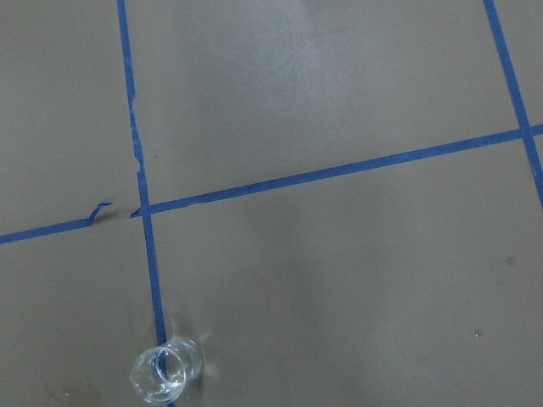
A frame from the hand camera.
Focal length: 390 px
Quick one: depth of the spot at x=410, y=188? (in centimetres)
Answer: 39.6 cm.
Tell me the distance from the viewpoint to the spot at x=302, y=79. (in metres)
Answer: 0.425 m.
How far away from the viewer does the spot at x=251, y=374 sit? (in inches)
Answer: 15.6 in.
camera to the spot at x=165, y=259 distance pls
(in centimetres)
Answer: 42.1 cm.
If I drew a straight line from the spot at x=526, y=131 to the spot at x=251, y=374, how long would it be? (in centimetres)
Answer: 36.6 cm.
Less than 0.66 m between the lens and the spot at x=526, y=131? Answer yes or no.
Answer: Yes.
